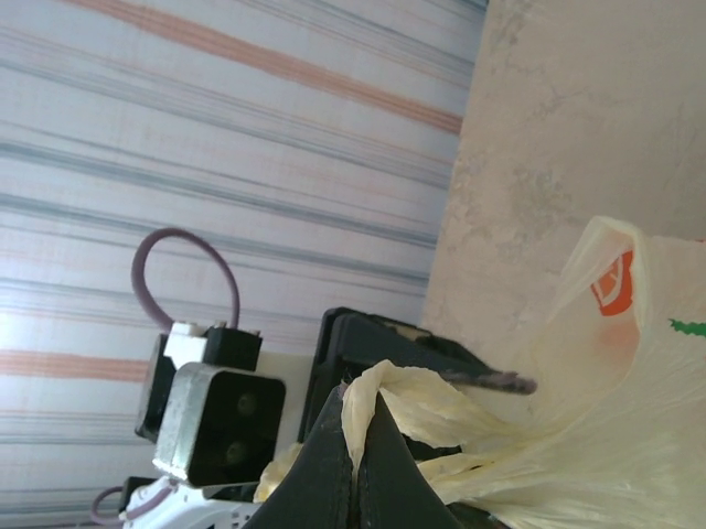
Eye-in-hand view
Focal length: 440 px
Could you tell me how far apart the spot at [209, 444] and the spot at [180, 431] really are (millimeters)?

12 millimeters.

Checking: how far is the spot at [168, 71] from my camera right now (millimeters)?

644 millimeters.

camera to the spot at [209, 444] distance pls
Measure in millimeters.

154 millimeters.

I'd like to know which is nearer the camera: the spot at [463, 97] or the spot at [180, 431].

The spot at [180, 431].

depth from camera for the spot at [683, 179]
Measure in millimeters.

390 millimeters.

